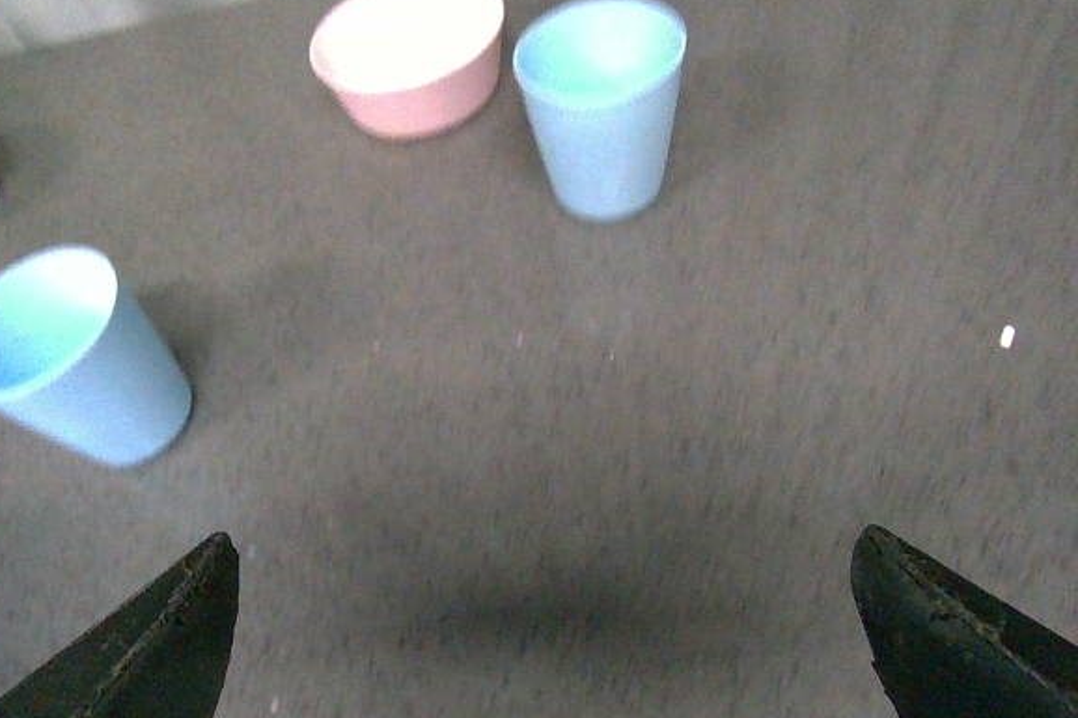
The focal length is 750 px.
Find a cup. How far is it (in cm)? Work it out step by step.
Pixel: (97, 401)
Edges: (39, 434), (116, 276)
Size in the image = sqrt((116 - 39)^2 + (434 - 276)^2) = 176 px
Actual size: about 7.2 cm
Depth = focal length * actual size / size in the image = 750 * 7.2 / 176 = 30.7 cm
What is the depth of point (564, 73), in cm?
36.1
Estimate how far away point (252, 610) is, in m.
0.295
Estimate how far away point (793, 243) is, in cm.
34.5
